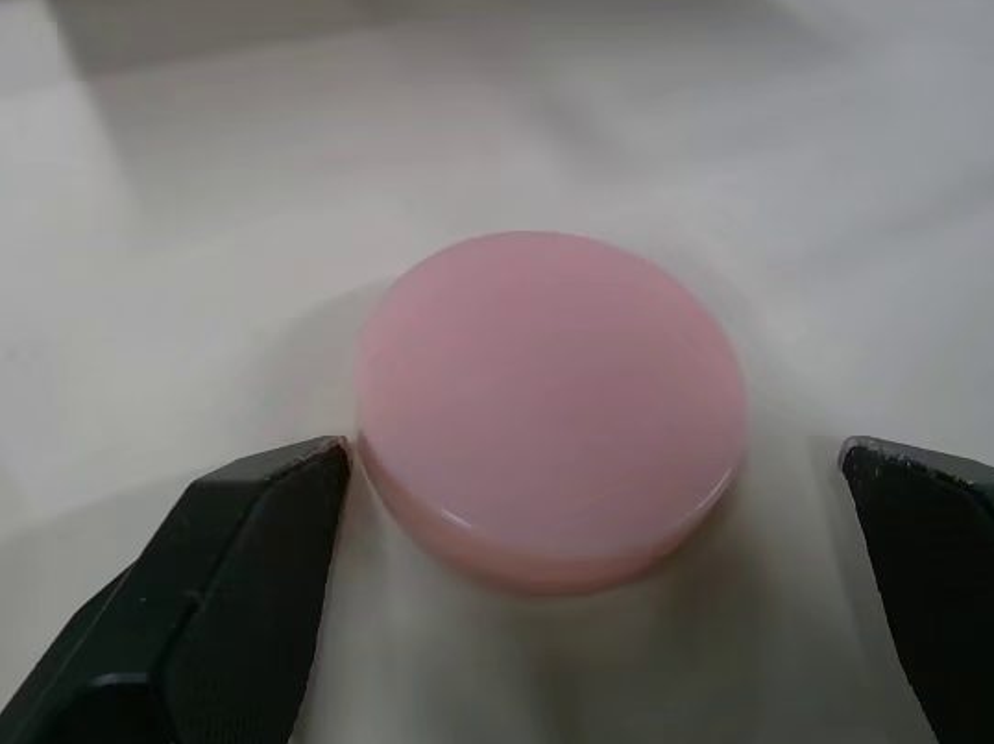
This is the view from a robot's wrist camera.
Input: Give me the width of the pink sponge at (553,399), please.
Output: About 51 mm.
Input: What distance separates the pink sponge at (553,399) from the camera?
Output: About 93 mm.
